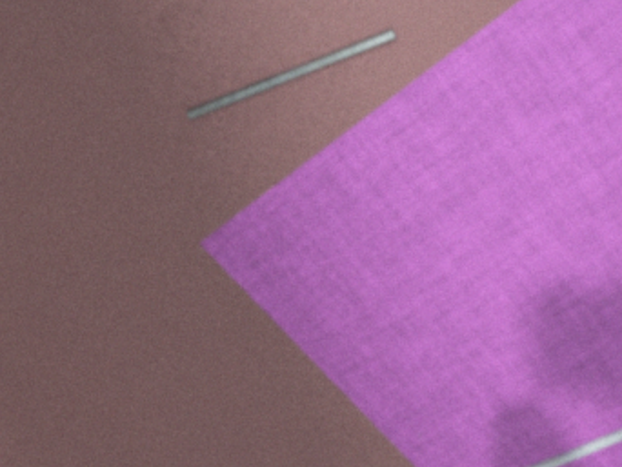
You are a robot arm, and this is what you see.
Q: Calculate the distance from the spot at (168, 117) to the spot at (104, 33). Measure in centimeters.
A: It's about 3.0 cm.
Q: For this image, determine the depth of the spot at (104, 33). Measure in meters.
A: I'd estimate 0.256 m.
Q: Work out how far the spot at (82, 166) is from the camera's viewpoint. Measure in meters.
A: About 0.275 m from the camera.
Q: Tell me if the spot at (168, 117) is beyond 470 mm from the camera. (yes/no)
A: no
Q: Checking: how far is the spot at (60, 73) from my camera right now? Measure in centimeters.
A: It's roughly 26.3 cm from the lens.
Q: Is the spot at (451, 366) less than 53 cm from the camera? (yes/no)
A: yes
